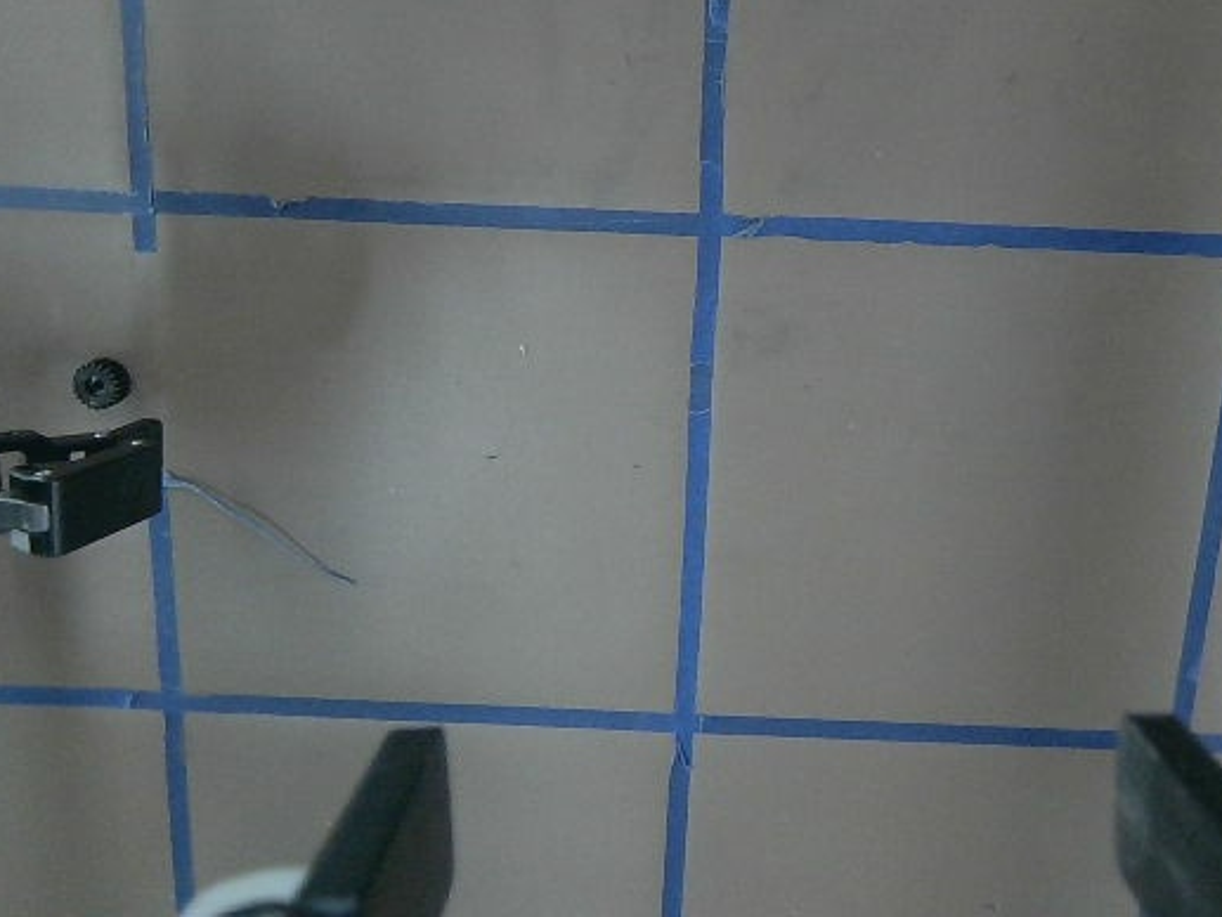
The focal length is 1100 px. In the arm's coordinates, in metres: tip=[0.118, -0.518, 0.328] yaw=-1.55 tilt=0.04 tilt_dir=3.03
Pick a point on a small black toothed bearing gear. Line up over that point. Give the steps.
Small black toothed bearing gear: at (100, 384)
Where the gripper would land: (727, 369)
Offset right in the image: about -0.279 m
Offset up in the image: about -0.001 m
Image right, in the arm's axes = (cos(yaw), sin(yaw)) = (cos(-1.55), sin(-1.55)) = (0.021, -1.000)
Image up, in the arm's axes = (-sin(yaw), cos(yaw)) = (1.000, 0.021)
Move = offset right * image right + offset up * image up = -0.279 * (0.021, -1.000) + (-0.001) * (1.000, 0.021) = (-0.007, 0.279) m
New position = tip + move = (0.118, -0.518) + (-0.007, 0.279) = (0.111, -0.239) m
Length of the move = sqrt((-0.007)^2 + 0.279^2) = 0.279 m
Lined up before moving (within 0.02 m)? 0.279 >= 0.02, so no
